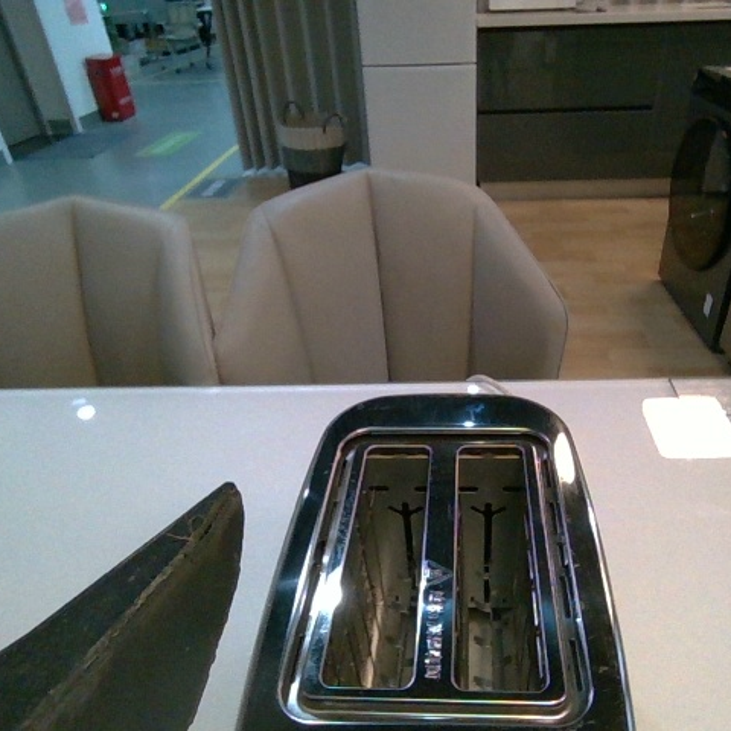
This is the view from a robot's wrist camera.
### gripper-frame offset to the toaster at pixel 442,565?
Left 0.8 cm, down 14.6 cm and forward 12.0 cm.

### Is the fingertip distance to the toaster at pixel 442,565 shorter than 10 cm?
No.

